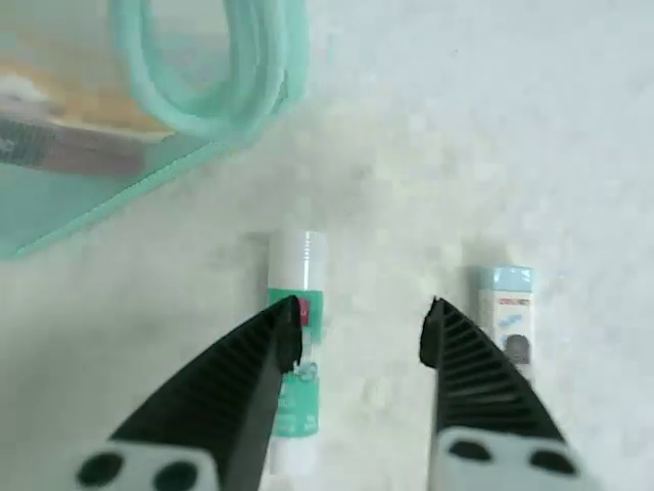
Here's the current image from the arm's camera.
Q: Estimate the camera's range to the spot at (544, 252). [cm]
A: 18.2
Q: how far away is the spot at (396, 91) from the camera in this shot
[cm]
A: 18.5
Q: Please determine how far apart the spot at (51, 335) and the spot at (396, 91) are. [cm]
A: 15.9
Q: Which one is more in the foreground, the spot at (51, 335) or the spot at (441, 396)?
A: spot at (441, 396)
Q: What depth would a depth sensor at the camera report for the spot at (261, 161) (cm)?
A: 17.9
